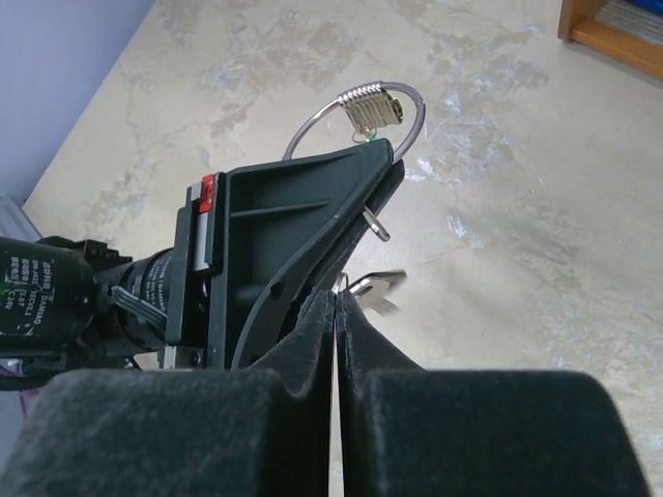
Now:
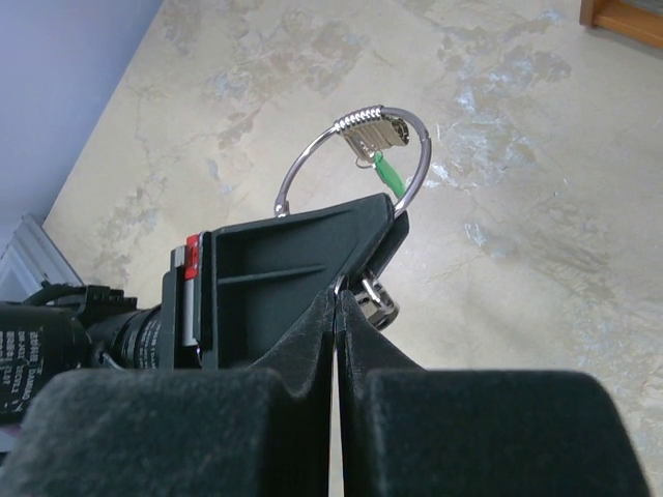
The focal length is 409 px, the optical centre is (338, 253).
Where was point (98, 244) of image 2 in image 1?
[82, 227]
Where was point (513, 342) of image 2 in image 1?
[488, 327]
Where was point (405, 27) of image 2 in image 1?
[398, 31]
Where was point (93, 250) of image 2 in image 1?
[76, 232]
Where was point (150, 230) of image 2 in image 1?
[137, 214]
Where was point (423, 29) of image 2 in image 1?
[414, 34]
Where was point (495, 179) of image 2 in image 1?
[477, 176]
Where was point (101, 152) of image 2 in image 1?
[89, 136]
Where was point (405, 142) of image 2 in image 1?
[399, 121]
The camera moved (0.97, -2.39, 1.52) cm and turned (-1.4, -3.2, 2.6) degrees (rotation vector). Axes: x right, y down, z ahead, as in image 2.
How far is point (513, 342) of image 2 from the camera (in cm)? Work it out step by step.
Same point in image 1: (488, 327)
Lens distortion: small
Without the rotation = (488, 327) rotated by (1.4, 3.2, -2.6) degrees = (517, 311)
Parallax in y = 311 - 342 = -31 px
Pixels from centre = 311 - 253 = 58 px
Depth = (focal length * move down - pixels from centre * move ahead) / parallax = (409 * (-2.39) - 58 * 1.52) / (-31) = (-977.51 - 88.16) / (-31) = -1065.67 / (-31) = 34.4 cm
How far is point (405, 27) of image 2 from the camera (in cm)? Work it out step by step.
Same point in image 1: (398, 31)
Lens distortion: small
Without the rotation = (398, 31) rotated by (1.4, 3.2, -2.6) degrees = (412, 13)
Parallax in y = 13 - 27 = -14 px
Pixels from centre = 13 - 253 = -240 px
Depth = (focal length * move down - pixels from centre * move ahead) / parallax = (409 * (-2.39) - (-240) * 1.52) / (-14) = (-977.51 - (-364.8)) / (-14) = -612.71 / (-14) = 43.8 cm
